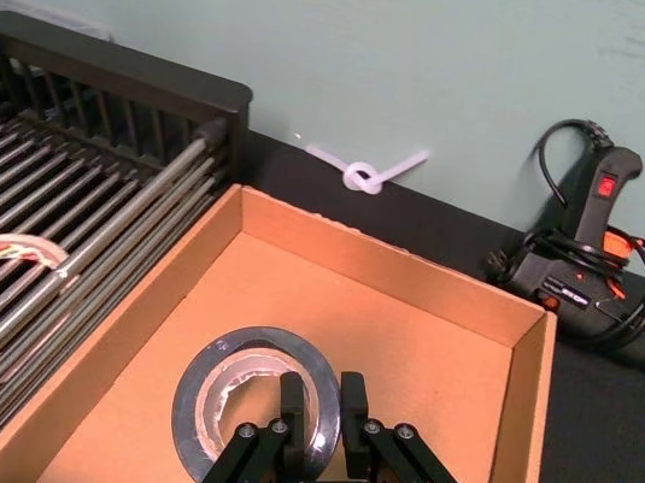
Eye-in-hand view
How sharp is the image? Slightly soft and a bit grainy.
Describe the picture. A black gripper reaches over a roll of tape in an open cardboard box, with a rack of metal rods to the left and a black device with a coiled cable to the right.
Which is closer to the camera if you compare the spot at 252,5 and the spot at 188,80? the spot at 188,80
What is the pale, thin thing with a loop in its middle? It looks like a white or pale pink tube or strip tied in a knot.
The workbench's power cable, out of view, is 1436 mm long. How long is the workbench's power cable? 1436 mm
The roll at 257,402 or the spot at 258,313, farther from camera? the spot at 258,313
